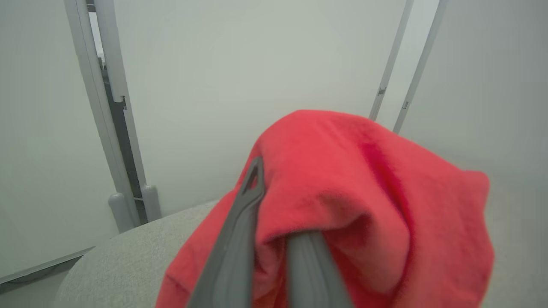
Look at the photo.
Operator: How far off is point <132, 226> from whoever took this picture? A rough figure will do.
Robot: 25 inches
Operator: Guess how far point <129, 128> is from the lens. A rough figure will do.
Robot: 20 inches
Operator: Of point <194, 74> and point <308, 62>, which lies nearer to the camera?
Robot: Point <194, 74>
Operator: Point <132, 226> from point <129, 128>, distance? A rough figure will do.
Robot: 12 inches
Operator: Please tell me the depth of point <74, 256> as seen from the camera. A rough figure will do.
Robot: 22 inches
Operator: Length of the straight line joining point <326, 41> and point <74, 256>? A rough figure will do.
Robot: 40 inches
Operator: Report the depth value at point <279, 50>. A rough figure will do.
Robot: 25 inches
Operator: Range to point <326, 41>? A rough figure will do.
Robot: 28 inches
